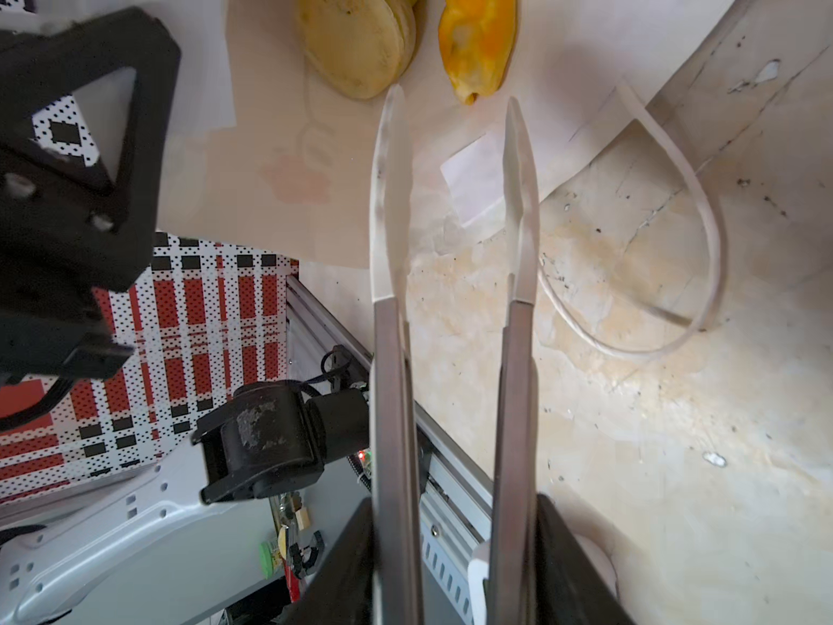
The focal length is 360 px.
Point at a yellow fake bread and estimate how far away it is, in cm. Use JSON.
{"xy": [355, 43], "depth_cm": 24.5}
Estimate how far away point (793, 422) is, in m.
0.134
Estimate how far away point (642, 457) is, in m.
0.180
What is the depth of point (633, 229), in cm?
17.1
